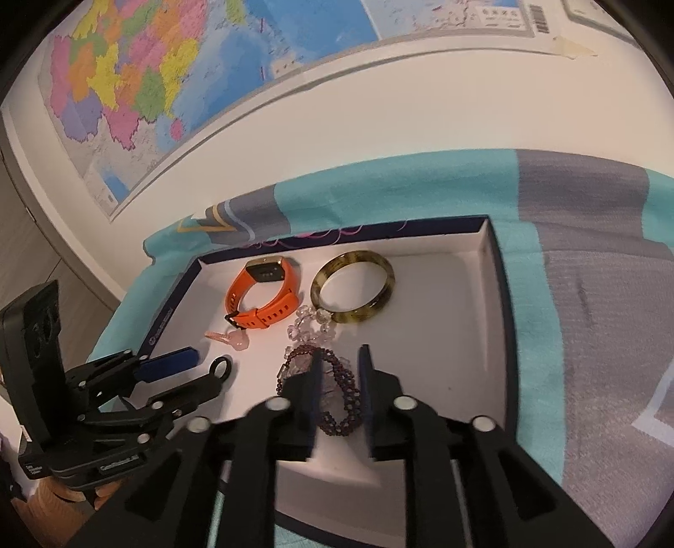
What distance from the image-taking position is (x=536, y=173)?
6.20 inches

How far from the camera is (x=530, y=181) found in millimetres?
164

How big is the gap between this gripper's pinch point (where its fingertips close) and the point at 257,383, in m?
0.073

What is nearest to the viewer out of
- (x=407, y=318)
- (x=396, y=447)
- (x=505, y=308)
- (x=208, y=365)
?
(x=396, y=447)

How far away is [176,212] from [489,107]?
486 mm

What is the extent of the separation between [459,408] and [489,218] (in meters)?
0.115

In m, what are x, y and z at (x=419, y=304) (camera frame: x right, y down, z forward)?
(0.051, 0.008, 0.158)

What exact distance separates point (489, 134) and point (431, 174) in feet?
0.229

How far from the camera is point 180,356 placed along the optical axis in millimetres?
177

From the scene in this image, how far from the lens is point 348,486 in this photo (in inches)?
4.07

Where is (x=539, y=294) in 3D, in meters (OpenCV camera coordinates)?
(0.125, 0.002, 0.125)

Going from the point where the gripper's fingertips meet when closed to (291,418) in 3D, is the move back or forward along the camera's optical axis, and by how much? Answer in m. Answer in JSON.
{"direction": "back", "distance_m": 0.054}

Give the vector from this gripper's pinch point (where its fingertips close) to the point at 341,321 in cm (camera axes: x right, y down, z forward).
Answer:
(0.1, -1.7, 4.0)

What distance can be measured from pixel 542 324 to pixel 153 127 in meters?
0.486

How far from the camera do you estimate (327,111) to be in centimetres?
20.2

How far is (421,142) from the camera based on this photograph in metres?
0.199

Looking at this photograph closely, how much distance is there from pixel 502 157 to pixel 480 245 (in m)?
0.095

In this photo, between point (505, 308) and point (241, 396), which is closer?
point (505, 308)

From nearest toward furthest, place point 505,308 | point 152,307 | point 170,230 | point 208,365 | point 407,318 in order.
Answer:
point 505,308 → point 407,318 → point 208,365 → point 152,307 → point 170,230

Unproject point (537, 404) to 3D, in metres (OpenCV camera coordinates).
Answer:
(0.100, 0.057, 0.092)

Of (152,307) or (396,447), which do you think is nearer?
(396,447)

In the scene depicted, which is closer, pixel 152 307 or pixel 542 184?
pixel 542 184

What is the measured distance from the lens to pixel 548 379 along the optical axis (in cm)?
9.6

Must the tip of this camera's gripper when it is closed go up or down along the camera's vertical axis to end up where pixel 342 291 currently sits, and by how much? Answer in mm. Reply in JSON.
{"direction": "up", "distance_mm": 36}

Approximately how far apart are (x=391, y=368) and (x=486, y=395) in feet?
0.182

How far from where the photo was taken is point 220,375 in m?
0.180

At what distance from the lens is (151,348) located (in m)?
0.211
